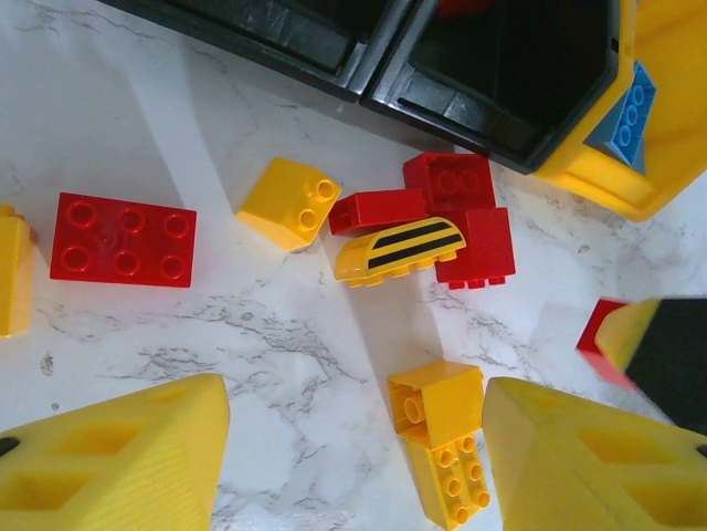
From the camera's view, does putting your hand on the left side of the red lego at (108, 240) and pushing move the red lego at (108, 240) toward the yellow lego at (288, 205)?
yes
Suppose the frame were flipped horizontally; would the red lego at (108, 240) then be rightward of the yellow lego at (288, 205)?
yes
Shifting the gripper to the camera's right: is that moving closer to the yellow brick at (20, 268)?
no
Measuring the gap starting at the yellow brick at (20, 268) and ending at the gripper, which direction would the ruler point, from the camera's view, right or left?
right
